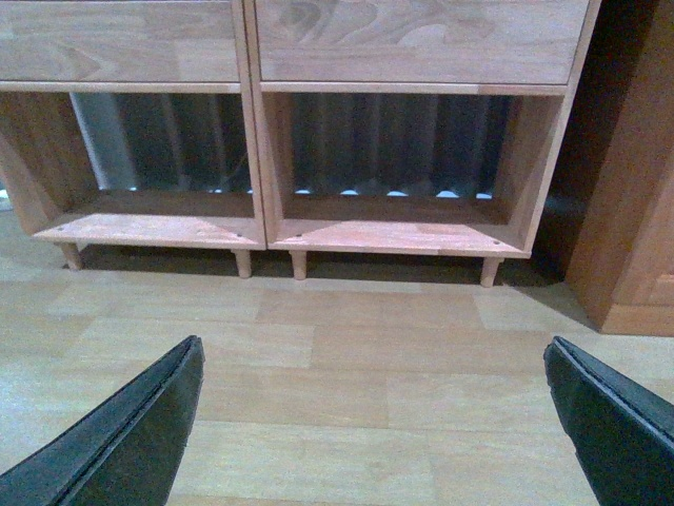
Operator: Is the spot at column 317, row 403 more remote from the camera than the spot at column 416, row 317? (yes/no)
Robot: No.
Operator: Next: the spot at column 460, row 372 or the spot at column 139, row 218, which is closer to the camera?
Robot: The spot at column 460, row 372.
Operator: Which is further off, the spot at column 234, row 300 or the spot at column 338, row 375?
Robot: The spot at column 234, row 300.
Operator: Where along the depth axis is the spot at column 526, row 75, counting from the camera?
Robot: Approximately 744 mm.
